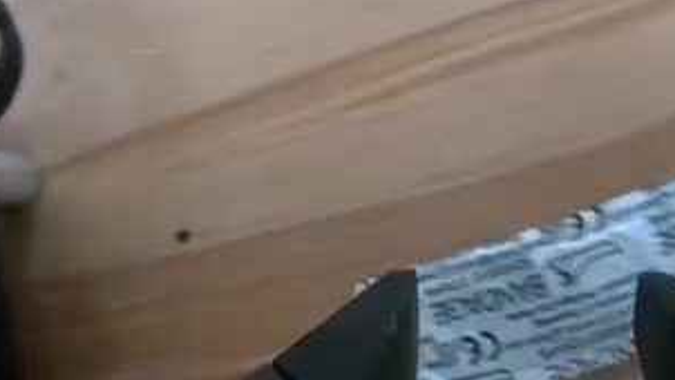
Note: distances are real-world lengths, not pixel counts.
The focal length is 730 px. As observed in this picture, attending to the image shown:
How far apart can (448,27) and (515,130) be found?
0.02 meters

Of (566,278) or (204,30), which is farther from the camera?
(204,30)

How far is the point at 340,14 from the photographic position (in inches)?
5.83

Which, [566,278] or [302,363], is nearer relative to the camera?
[302,363]

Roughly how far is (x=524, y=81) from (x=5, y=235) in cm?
11.8

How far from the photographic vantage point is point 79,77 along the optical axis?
0.551 ft

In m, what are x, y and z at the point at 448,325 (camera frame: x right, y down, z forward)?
(0.021, 0.025, 0.135)

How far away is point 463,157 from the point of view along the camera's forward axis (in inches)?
5.47

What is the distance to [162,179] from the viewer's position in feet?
0.53

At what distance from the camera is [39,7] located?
172 millimetres

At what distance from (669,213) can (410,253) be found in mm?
50

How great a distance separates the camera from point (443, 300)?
0.14 metres

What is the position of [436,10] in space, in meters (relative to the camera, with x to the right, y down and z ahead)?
(0.020, -0.036, 0.141)

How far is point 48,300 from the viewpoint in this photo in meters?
0.17

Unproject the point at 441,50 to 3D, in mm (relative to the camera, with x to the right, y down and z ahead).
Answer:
(21, -27, 141)

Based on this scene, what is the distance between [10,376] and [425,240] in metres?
0.08

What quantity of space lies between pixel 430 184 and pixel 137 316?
0.226 feet

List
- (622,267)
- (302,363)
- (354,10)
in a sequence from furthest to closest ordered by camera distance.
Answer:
(354,10) > (622,267) > (302,363)

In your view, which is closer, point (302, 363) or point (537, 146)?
point (302, 363)

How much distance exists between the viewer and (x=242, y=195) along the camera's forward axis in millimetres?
154

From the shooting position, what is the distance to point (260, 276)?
152 mm

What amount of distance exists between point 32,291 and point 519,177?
0.356 feet

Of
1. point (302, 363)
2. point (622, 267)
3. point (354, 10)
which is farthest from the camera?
point (354, 10)
